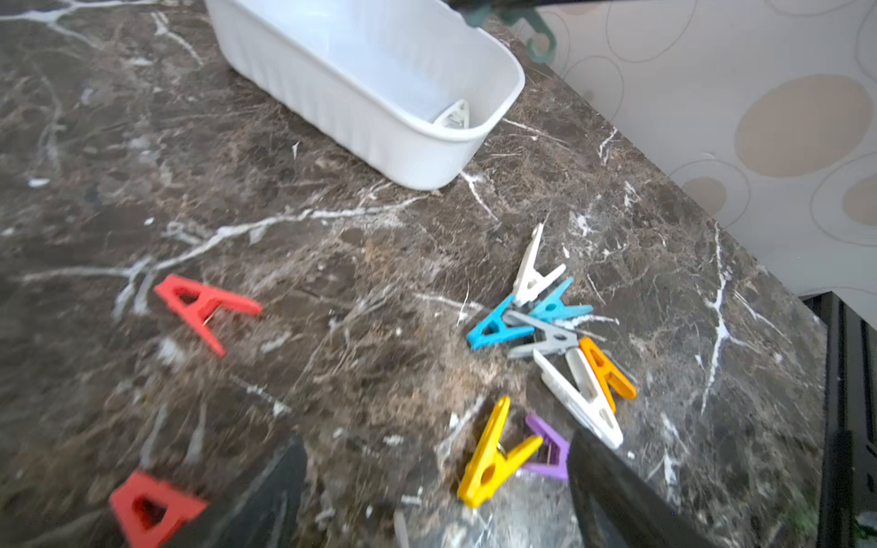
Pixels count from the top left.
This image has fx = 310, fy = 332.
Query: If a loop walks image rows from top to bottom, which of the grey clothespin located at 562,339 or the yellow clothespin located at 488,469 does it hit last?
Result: the yellow clothespin
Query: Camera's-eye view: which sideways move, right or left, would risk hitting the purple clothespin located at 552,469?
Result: right
